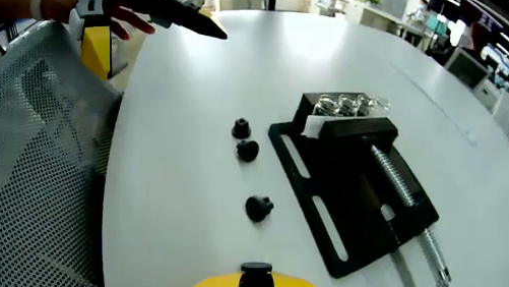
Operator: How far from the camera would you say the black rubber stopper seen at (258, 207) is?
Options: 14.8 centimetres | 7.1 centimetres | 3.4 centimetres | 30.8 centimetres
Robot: 14.8 centimetres
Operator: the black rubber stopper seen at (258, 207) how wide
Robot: 1.9 centimetres
